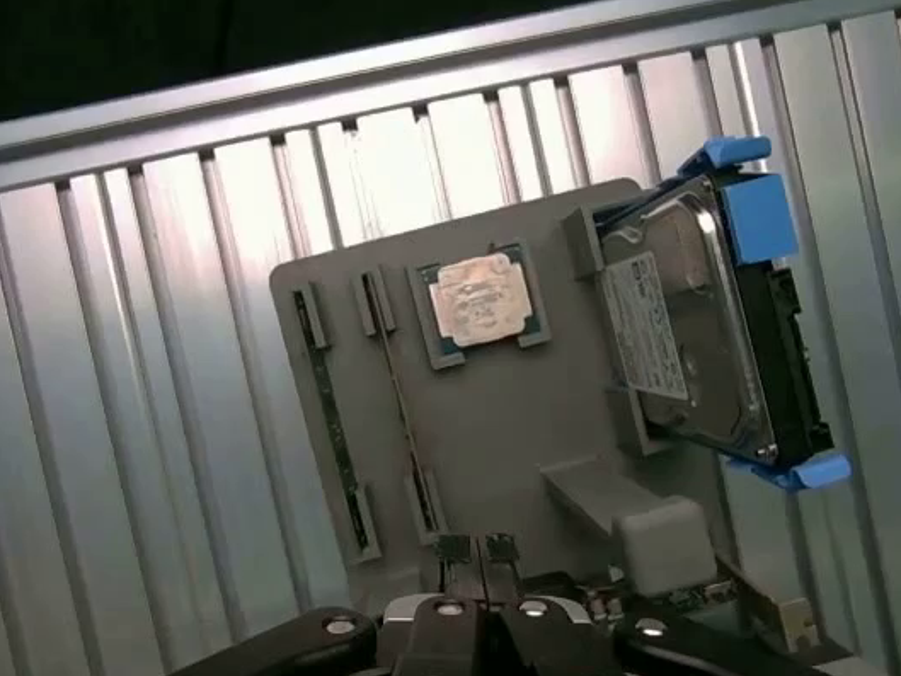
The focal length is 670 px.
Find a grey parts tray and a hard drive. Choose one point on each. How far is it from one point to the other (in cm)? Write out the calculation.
Grey parts tray: at (440, 424), depth: about 36.0 cm
Hard drive: at (709, 339), depth: about 23.8 cm
Offset in the image plane: about 10.4 cm
Depth offset = 36.0 - 23.8 = 12.2 cm
Straight-line distance = sqrt(offset in the image plane^2 + depth offset^2) = sqrt(10.4^2 + 12.2^2) = 16.0 cm
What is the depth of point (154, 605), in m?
0.364
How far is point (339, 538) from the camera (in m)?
0.362
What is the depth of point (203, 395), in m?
0.364
